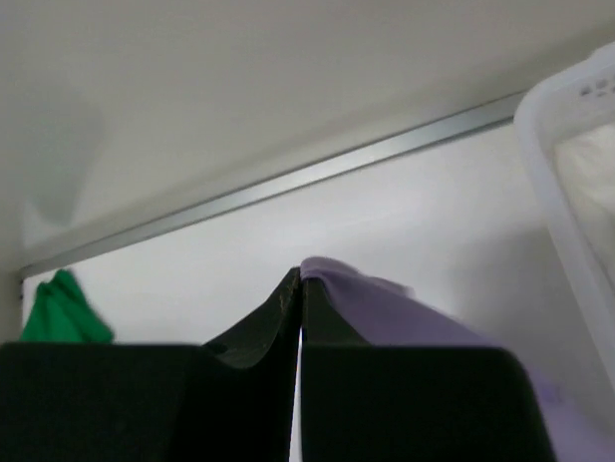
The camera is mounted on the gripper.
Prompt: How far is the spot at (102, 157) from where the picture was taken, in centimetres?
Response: 37.6 centimetres

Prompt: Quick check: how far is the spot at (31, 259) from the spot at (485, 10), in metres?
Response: 0.809 metres

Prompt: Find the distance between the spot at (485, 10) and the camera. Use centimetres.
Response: 25.9 centimetres

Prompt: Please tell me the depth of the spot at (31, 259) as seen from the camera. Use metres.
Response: 0.726 metres

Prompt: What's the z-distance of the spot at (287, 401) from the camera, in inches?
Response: 2.0 inches

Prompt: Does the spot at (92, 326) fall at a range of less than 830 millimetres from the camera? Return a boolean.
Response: true

